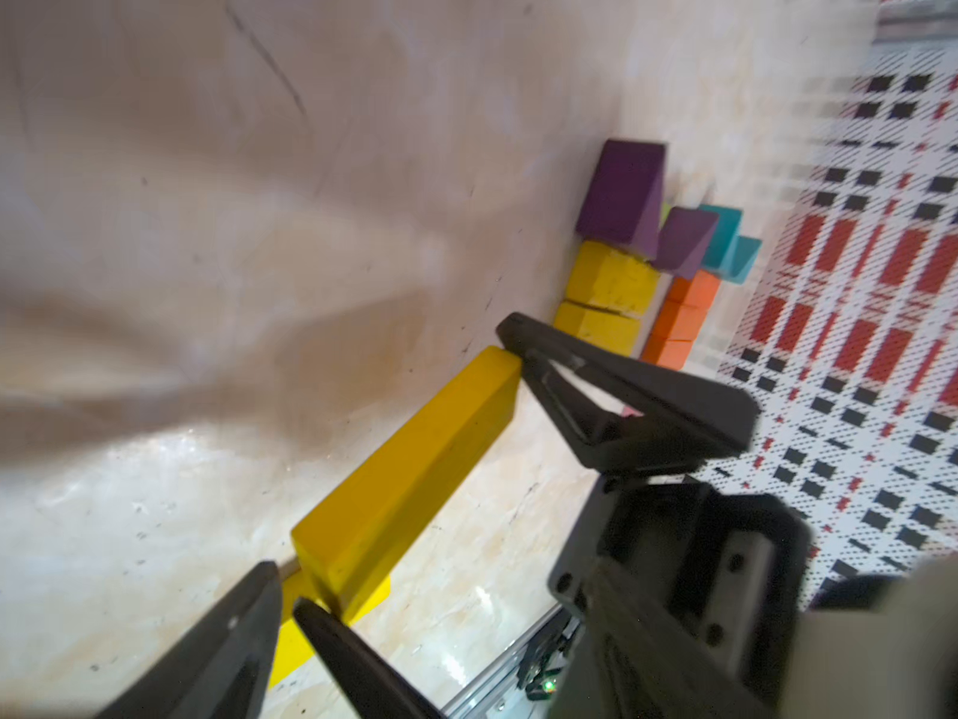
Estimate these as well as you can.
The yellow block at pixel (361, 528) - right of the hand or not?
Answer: nope
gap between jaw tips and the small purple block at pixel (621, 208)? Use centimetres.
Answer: I estimate 17.0 centimetres.
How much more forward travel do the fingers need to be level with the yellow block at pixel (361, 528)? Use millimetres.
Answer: That'd be 8 millimetres.
